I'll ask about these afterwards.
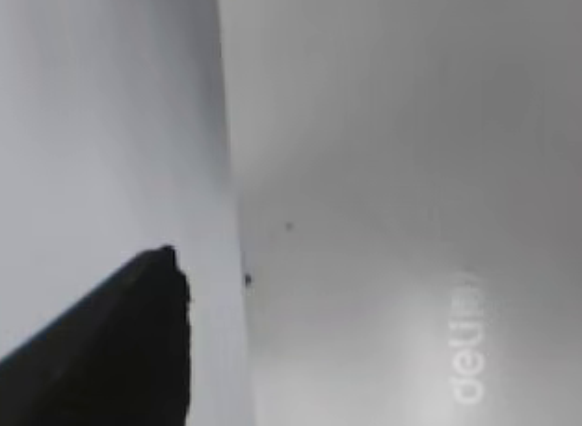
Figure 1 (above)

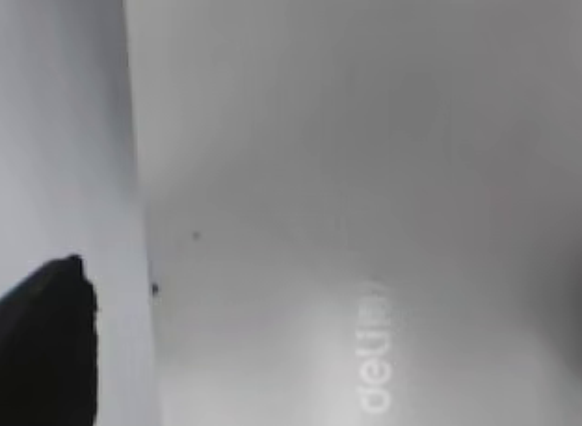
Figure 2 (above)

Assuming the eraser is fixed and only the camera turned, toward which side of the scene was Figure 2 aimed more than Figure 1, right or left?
right
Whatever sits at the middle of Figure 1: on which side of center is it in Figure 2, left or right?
left
